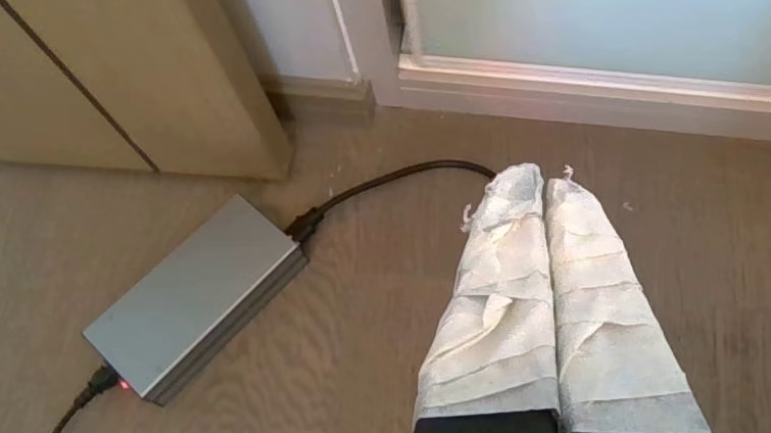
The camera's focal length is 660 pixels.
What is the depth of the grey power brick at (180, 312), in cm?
66.9
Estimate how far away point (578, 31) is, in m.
0.731
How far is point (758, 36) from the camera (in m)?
0.704
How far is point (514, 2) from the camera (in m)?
0.697
